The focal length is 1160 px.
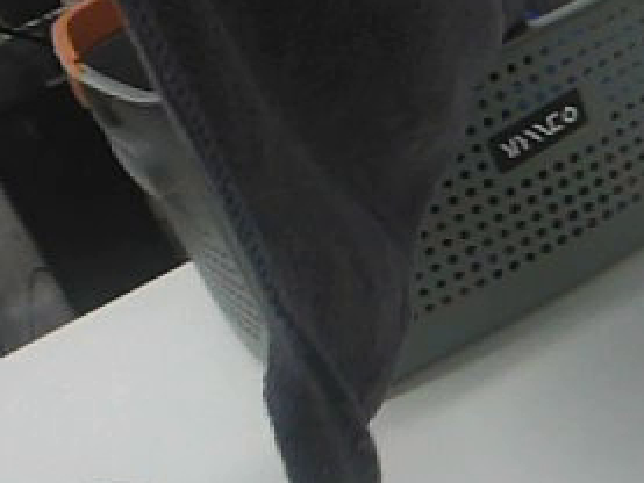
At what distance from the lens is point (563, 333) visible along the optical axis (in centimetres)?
47.9

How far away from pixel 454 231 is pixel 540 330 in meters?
0.06

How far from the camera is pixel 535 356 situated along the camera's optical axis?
474mm

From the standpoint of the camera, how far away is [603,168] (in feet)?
1.64

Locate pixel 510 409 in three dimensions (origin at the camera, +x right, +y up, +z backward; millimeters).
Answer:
(74, -67, -455)

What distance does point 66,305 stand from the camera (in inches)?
88.24

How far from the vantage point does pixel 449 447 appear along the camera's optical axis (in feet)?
1.48

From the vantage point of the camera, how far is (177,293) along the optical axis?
0.61 meters

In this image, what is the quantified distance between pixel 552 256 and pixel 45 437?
251 mm

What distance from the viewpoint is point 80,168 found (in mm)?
2089

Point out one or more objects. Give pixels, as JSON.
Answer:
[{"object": "hanging towel", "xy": [305, 29]}]

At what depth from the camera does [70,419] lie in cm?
56.7

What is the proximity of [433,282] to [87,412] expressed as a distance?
185 millimetres

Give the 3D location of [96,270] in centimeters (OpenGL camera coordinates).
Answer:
(-40.4, -5.4, -218.0)
